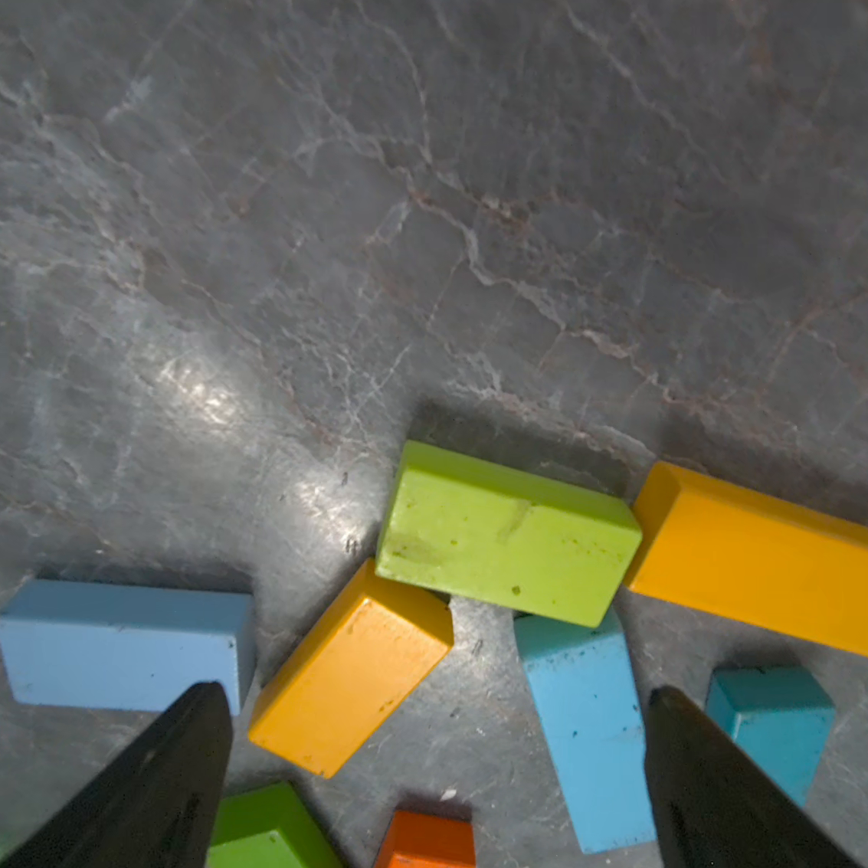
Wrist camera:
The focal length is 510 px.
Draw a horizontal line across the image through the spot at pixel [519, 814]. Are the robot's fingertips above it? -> Yes.
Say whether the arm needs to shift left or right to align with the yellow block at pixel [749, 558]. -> Right.
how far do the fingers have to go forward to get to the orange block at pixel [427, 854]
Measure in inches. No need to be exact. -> 1 inch.
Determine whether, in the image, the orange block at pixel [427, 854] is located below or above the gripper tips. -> The orange block at pixel [427, 854] appears below the gripper tips in the image.
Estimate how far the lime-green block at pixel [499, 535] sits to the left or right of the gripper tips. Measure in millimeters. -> Right by 16 millimeters.
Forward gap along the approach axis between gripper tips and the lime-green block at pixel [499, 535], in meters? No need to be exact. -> 0.04 meters.
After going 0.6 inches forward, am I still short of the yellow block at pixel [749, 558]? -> Yes.
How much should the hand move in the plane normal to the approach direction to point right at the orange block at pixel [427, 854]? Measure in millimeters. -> The gripper should go 2 millimeters left and 108 millimeters down.
